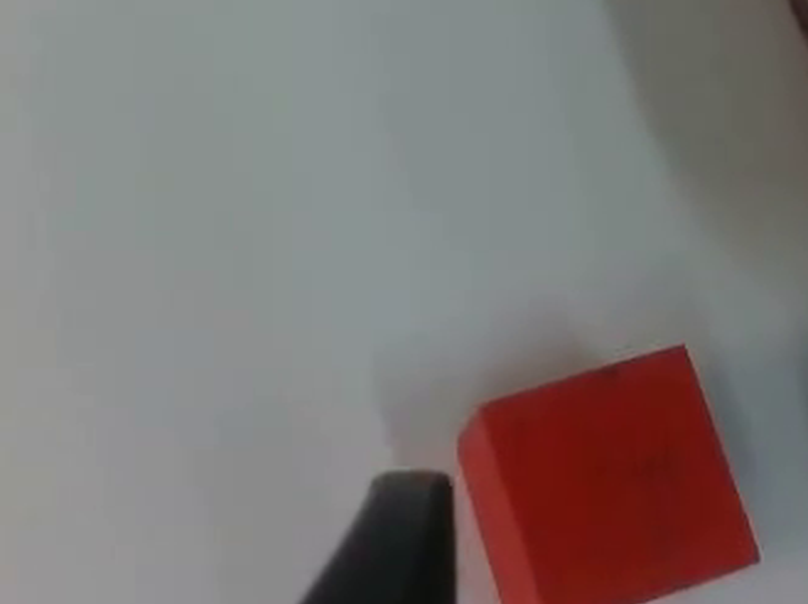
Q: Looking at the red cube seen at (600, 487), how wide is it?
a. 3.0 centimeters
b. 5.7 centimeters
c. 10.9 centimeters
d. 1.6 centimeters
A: b
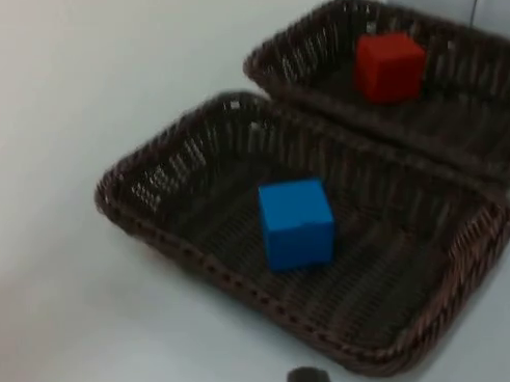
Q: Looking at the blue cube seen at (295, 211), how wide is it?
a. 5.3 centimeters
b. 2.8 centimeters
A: a
